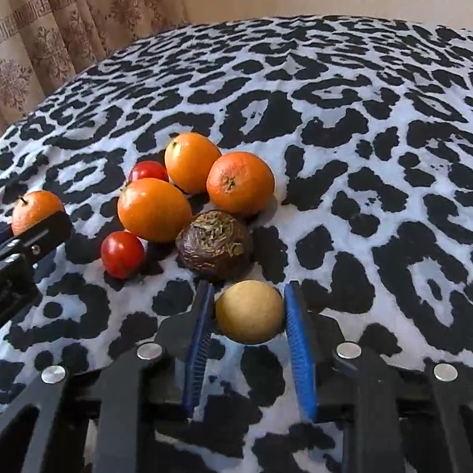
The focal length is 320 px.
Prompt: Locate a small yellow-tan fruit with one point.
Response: column 250, row 311

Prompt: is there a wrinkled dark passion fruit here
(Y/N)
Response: Y

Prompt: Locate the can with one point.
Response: can not visible

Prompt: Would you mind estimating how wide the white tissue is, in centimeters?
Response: not in this picture

